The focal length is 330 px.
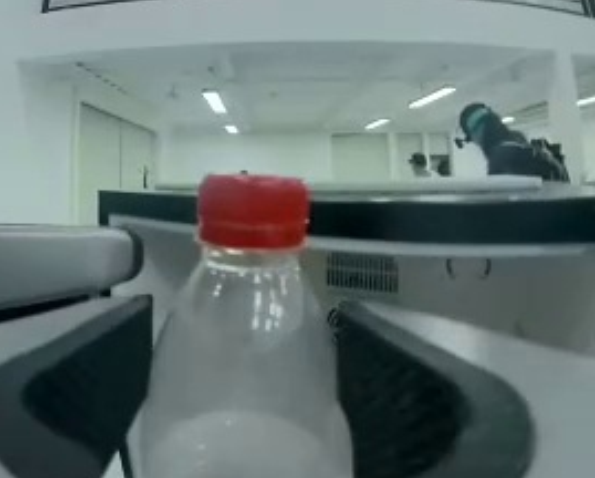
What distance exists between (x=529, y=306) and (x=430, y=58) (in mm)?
3961

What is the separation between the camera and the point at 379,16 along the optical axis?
2.49 m

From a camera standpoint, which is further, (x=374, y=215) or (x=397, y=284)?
(x=397, y=284)

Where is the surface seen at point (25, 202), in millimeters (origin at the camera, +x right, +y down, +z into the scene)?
(-2752, -203, 2749)

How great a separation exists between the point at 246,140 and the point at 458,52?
5.49 meters

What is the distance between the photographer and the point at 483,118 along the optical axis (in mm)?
1549

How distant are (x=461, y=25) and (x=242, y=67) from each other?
7.909ft

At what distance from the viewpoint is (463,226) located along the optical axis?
0.561ft

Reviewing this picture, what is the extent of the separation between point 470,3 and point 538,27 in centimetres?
90.5

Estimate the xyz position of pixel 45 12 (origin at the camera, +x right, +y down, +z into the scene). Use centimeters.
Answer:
(-254.3, -212.6, 219.5)

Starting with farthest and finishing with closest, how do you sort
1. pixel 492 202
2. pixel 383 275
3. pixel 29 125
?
pixel 29 125
pixel 383 275
pixel 492 202

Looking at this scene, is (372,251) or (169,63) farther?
(169,63)

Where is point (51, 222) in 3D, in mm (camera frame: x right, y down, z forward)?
(-2790, -34, 3257)

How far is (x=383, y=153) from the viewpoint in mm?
7904

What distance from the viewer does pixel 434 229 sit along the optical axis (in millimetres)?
177

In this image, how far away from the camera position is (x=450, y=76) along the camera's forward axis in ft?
13.69

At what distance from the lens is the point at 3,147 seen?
89.93 inches

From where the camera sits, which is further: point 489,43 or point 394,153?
point 394,153

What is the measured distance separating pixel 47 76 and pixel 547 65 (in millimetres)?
5725

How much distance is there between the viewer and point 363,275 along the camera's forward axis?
1.374ft

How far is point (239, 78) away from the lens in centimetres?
371.4

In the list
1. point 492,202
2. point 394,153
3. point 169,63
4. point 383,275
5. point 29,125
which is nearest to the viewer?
point 492,202

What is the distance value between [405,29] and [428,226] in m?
3.12
